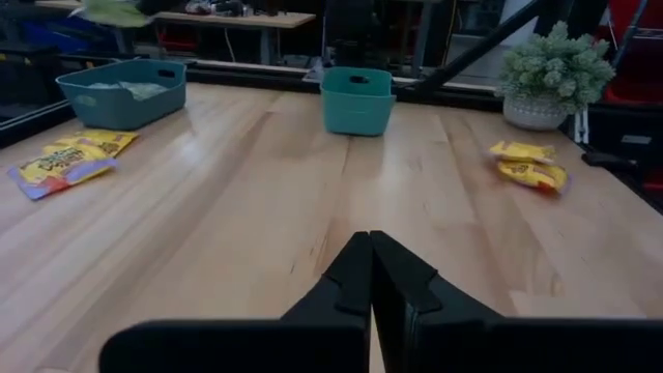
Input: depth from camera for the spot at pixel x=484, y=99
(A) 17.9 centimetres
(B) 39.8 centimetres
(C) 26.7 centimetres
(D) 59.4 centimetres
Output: (D) 59.4 centimetres
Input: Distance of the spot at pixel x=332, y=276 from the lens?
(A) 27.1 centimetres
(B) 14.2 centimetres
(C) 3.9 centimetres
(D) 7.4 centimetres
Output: (D) 7.4 centimetres
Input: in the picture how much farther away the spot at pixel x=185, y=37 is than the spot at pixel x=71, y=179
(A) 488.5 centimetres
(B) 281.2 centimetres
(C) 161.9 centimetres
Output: (B) 281.2 centimetres
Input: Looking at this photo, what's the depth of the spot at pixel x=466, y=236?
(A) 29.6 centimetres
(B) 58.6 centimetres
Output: (A) 29.6 centimetres
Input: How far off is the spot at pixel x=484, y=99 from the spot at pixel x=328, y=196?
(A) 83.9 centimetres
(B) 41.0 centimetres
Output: (B) 41.0 centimetres
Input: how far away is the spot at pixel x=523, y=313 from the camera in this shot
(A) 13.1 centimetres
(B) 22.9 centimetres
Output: (B) 22.9 centimetres
